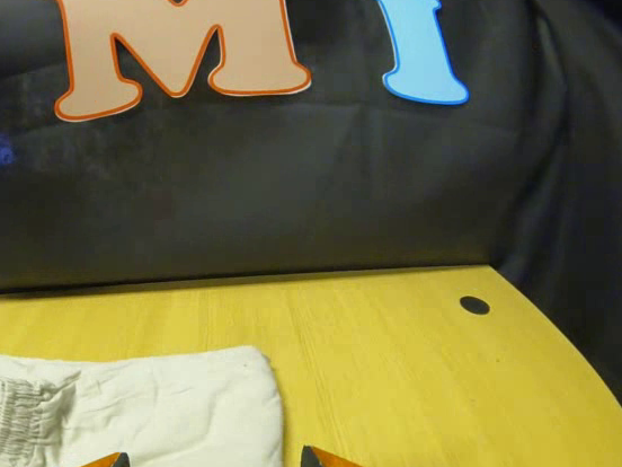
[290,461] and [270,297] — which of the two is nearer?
[290,461]

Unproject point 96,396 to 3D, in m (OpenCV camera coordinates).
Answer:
(-0.214, 0.185, 0.286)

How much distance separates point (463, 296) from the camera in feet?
2.068

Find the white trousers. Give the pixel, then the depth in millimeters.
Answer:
[118,434], 258 millimeters

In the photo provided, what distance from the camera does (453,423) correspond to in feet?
1.123

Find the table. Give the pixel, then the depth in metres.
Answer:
[387,367], 0.433 metres

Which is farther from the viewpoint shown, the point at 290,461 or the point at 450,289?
the point at 450,289

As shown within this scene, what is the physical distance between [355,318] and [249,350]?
0.199 m

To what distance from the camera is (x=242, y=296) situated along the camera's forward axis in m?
0.574

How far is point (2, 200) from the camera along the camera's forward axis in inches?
16.97

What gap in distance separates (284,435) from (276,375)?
100 mm

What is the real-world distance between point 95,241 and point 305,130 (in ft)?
1.270

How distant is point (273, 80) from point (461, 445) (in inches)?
21.84

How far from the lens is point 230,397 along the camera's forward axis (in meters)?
0.325

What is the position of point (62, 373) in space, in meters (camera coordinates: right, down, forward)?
(-0.259, 0.162, 0.290)

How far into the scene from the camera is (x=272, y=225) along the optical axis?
579mm

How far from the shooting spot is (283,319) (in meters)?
0.517

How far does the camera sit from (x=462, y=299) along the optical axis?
2.025 feet
